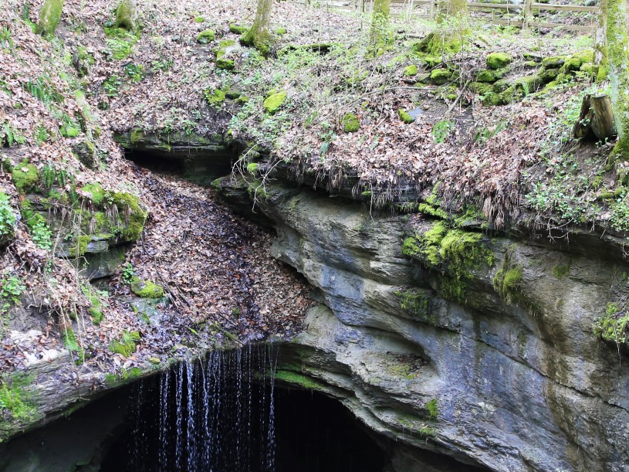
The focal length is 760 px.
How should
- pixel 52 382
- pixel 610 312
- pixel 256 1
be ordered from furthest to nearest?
pixel 256 1 → pixel 52 382 → pixel 610 312

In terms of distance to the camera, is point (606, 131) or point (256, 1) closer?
point (606, 131)

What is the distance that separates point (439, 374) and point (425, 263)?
1.62 meters

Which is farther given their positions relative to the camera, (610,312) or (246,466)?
(246,466)

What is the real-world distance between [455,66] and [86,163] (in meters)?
6.17

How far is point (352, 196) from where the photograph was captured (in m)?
11.5

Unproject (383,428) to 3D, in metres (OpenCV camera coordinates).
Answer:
(1.06, 2.95, 11.32)

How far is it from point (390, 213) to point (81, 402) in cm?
511

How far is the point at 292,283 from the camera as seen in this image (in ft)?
41.6

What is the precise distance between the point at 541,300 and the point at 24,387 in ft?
21.5

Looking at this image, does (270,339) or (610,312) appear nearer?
(610,312)

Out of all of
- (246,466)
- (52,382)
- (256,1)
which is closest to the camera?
(52,382)

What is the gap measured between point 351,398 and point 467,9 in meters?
6.77

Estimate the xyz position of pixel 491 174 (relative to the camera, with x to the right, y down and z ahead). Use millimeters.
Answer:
(2301, -778, 9933)

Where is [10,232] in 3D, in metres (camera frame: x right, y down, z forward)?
(-3.97, -0.03, 9.97)

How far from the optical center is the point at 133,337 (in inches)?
433

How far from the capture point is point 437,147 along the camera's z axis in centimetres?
1109

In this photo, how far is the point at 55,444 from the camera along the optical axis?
11.5 m

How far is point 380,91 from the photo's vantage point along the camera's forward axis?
499 inches

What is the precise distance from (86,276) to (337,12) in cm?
1115

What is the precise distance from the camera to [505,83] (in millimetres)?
11543

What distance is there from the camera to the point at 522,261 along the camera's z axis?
9.33 m

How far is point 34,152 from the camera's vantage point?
11.3 m
